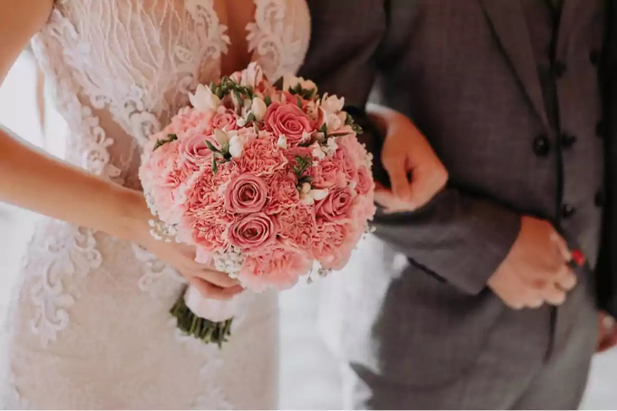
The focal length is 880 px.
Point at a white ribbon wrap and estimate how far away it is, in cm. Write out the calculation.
Pixel: (210, 306)
Edges: (184, 298), (234, 314)
Size in pixels = √((234 - 184)² + (314 - 298)²) = 52 px
Real size ≈ 6.4 cm
Distance = focal length · real size / size in pixels = 880 · 6.4 / 52 = 108.3 cm
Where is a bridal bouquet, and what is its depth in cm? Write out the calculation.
Pixel: (258, 187)
Edges: (184, 330), (312, 83)
Size in pixels = √((312 - 184)² + (330 - 83)²) = 278 px
Real size ≈ 27.8 cm
Distance = focal length · real size / size in pixels = 880 · 27.8 / 278 = 88.0 cm
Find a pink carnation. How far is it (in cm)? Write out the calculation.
Pixel: (274, 267)
Edges: (238, 277), (309, 259)
Size in pixels = √((309 - 238)² + (277 - 259)²) = 73 px
Real size ≈ 7.3 cm
Distance = focal length · real size / size in pixels = 880 · 7.3 / 73 = 88.0 cm
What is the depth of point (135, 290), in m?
1.061
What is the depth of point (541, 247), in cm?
116.0
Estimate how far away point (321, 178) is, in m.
0.875
